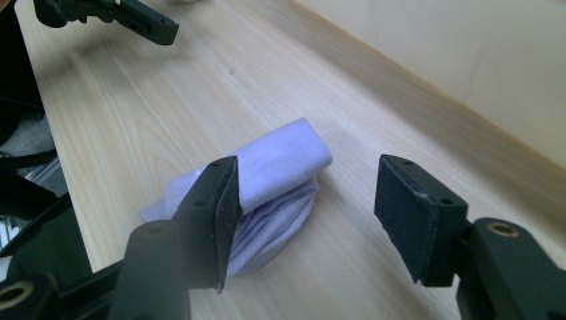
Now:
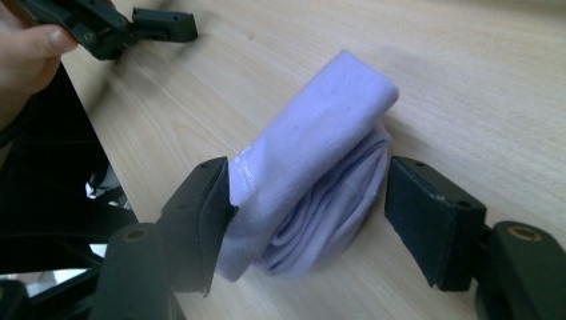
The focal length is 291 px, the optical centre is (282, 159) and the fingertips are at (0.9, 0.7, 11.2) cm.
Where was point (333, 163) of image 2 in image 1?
[276, 196]
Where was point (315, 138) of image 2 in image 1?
[268, 174]
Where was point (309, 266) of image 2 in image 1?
[236, 270]
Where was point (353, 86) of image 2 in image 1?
[304, 146]
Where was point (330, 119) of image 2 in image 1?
[282, 164]
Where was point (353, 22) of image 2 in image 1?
[314, 93]
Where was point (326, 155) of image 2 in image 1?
[273, 188]
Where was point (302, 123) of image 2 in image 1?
[261, 160]
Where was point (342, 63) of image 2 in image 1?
[300, 127]
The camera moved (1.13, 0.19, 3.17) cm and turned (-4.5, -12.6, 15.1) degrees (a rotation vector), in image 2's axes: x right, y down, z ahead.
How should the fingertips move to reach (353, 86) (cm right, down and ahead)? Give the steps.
Same point in image 1: (304, 146)
Lens distortion: small
Without the rotation = (304, 146) rotated by (4.5, 12.6, -15.1) degrees = (363, 108)
Disparity in y = 108 - 86 = 22 px
Pixels from centre = 108 - 159 = -51 px
Depth = (focal length · move down - pixels from centre · move ahead) / disparity = (291 · 0.19 - (-51) · 3.17) / 22 = (55.29 - (-161.67)) / 22 = 216.96 / 22 = 9.9 cm
Right of the camera = (x - centre x) · depth / focal length = (353 - 282) · 9.9 / 291 = 2.4 cm
Down from the camera = (y - centre y) · depth / focal length = (86 - 159) · 9.9 / 291 = -2.5 cm
Offset = (right, down, depth) - fingertips = (2.4, -2.5, 9.9) - (0.9, 0.7, 11.2) = (1.5, -3.2, -1.3) cm
Between the fingers? no
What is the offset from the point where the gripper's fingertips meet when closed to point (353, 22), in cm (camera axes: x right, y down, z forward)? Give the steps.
Same point in image 1: (314, 93)
Lens distortion: small
Without the rotation = (314, 93) rotated by (4.5, 12.6, -15.1) degrees = (359, 50)
Disparity in y = 50 - 22 = 28 px
Pixels from centre = 50 - 159 = -109 px
Depth = (focal length · move down - pixels from centre · move ahead) / disparity = (291 · 0.19 - (-109) · 3.17) / 28 = (55.29 - (-345.53)) / 28 = 400.82 / 28 = 14.3 cm
Right of the camera = (x - centre x) · depth / focal length = (353 - 282) · 14.3 / 291 = 3.5 cm
Down from the camera = (y - centre y) · depth / focal length = (22 - 159) · 14.3 / 291 = -6.7 cm
Offset = (right, down, depth) - fingertips = (3.5, -6.7, 14.3) - (0.9, 0.7, 11.2) = (2.6, -7.4, 3.1) cm
Between the fingers? no
